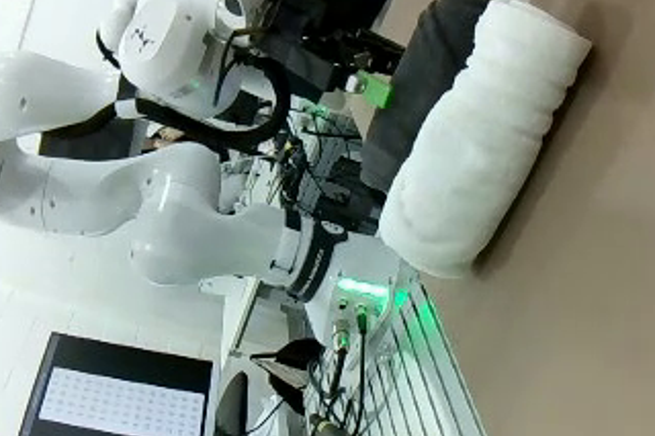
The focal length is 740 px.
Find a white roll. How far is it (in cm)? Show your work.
Position in the image: (461, 179)
Edge pixels: (414, 264), (547, 15)
Span in pixels = √((547 - 414)² + (264 - 15)²) = 282 px
Physical span ≈ 20.6 cm
Distance from the camera = focal length · physical span / span in pixels = 740 · 20.6 / 282 = 54.1 cm
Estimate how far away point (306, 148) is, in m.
2.331
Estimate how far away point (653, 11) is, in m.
0.451
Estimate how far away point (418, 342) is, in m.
1.002
